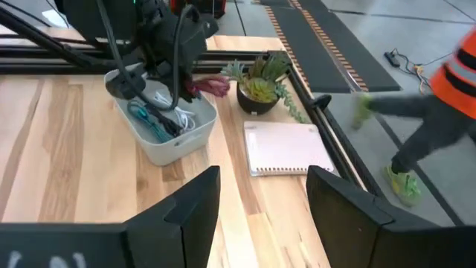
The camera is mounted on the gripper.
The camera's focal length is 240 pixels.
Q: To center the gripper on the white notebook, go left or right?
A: right
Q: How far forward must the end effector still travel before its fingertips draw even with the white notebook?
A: 397 millimeters
